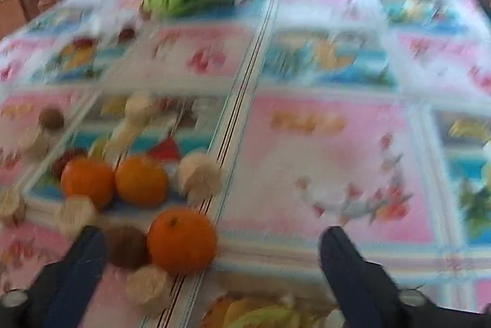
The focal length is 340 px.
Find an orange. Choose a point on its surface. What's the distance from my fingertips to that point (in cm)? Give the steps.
Where the fingertips would meet: at (216, 232), depth ≈ 12.9 cm
Orange: at (182, 237), depth ≈ 14.5 cm
Ahead = object depth - fingertip depth = 14.5 - 12.9 = 1.6 cm
Right of the fingertips ≈ -1.5 cm
Down from the fingertips ≈ 0.7 cm
Distance = √(ahead² + right² + down²) = √(1.6² + (-1.5)² + 0.7²) = 2.3 cm
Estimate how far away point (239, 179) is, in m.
0.204
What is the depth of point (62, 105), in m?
0.302
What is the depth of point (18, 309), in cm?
6.4
